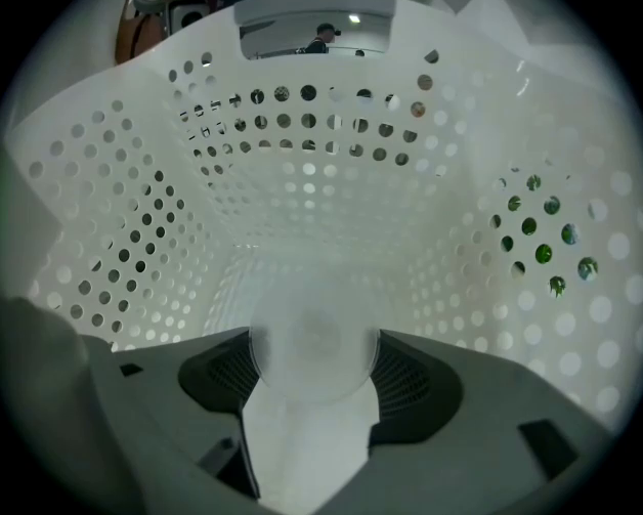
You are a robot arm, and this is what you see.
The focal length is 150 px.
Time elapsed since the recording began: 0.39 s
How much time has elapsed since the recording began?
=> The time elapsed since the recording began is 0.39 s.
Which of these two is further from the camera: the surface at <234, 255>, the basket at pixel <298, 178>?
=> the surface at <234, 255>
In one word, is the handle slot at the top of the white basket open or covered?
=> Open
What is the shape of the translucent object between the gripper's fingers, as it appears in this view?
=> The translucent object appears round.
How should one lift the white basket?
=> Grip it by the handle slot.
